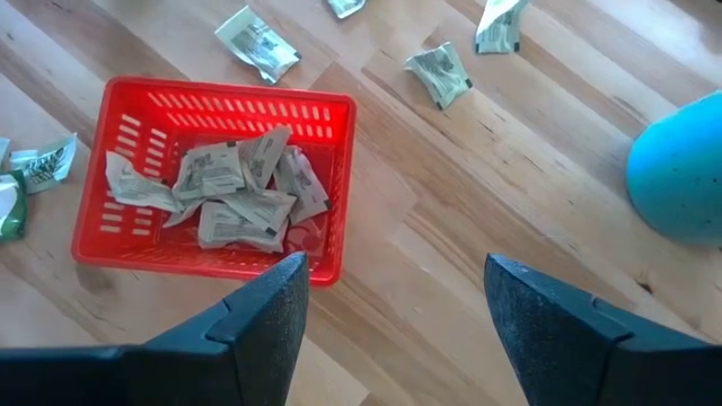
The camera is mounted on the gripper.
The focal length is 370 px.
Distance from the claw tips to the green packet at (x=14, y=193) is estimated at 30.8 cm.
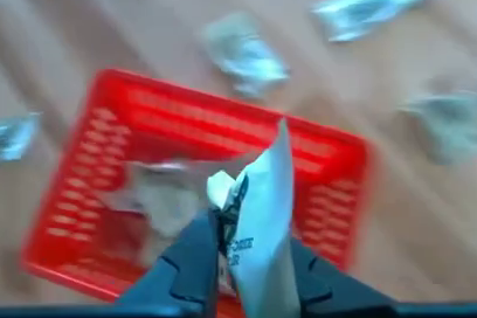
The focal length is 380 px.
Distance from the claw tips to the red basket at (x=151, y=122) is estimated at 14.6 cm.
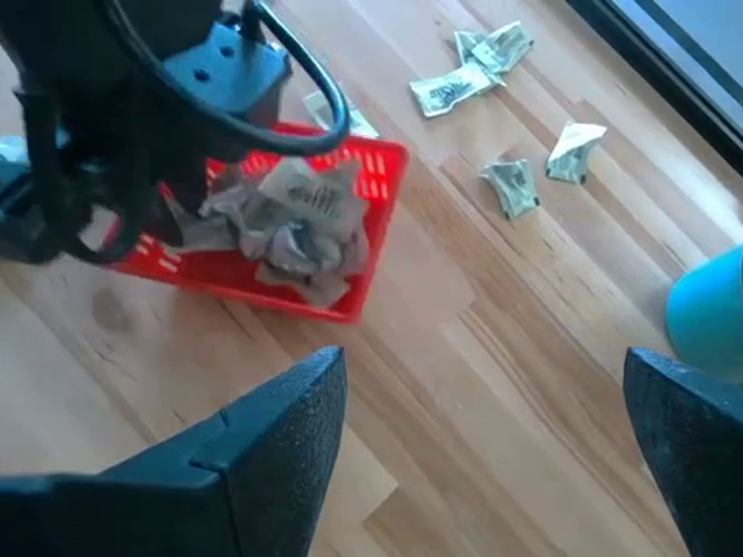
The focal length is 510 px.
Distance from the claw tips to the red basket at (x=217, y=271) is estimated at 27.6 cm.
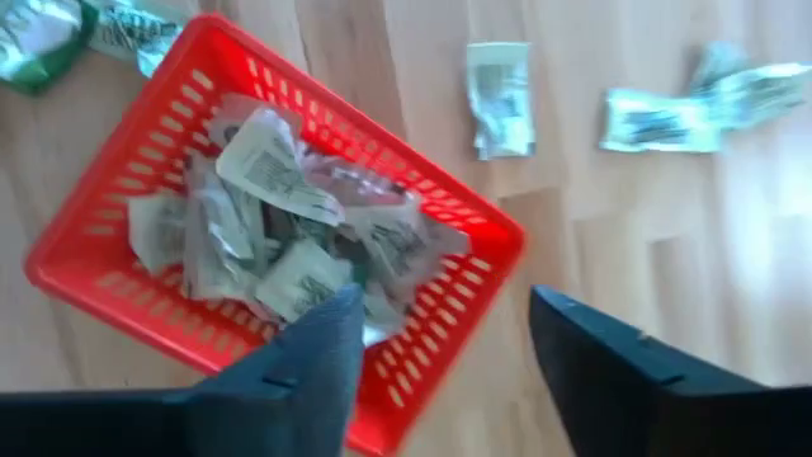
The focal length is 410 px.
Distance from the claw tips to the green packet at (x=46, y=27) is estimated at 21.4 cm.
